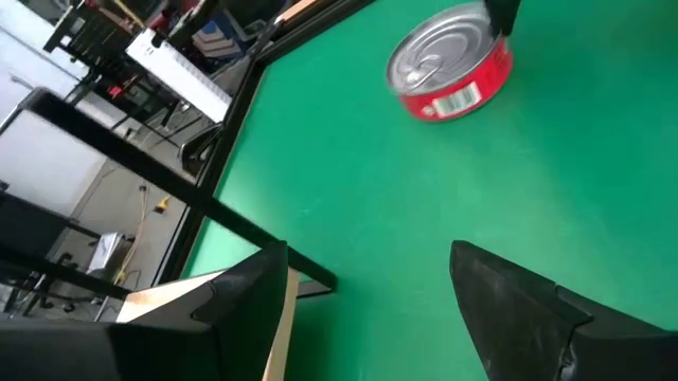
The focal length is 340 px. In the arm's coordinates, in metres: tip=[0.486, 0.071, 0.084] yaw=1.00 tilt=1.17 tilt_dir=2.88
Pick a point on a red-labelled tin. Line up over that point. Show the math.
Red-labelled tin: at (450, 64)
Spot straight below the gripper: (470, 330)
Error right in the image ≈ 0.038 m (measured in the arm's xy plane; from this camera angle, the point appears left of the landing spot)
Error up in the image ≈ 0.153 m
Image right, in the arm's axes = (cos(yaw), sin(yaw)) = (cos(1.00), sin(1.00)) = (0.540, 0.841)
Image up, in the arm's axes = (-sin(yaw), cos(yaw)) = (-0.841, 0.540)
Move = error right × image right + error up × image up = 0.038 × (0.540, 0.841) + 0.153 × (-0.841, 0.540) = (-0.108, 0.115) m
Goal = tip + move = (0.486, 0.071) + (-0.108, 0.115) = (0.378, 0.186) m
Length of the move = √((-0.108)² + 0.115²) = 0.158 m
Already lined up (within 0.02 m)? 0.158 ≥ 0.02, so no
